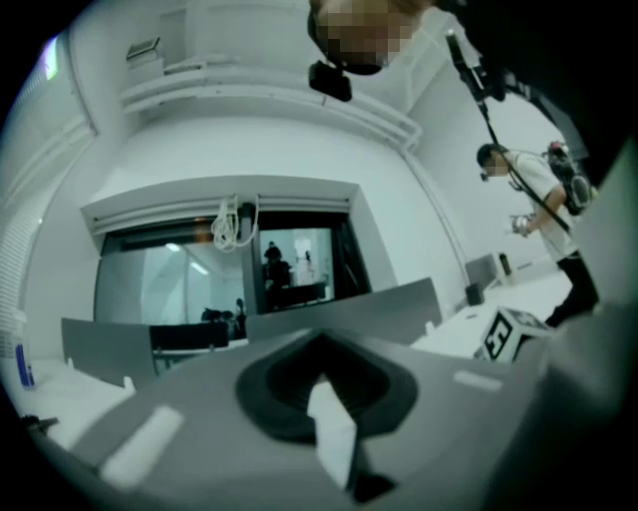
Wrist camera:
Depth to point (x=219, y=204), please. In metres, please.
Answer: 0.82m
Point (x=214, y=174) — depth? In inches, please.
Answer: 28in
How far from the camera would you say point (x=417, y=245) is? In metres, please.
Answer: 1.02m
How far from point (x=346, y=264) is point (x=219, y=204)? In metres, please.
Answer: 1.02m
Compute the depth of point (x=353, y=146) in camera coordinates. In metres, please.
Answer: 1.33m
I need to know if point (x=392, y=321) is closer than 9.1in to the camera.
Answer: no
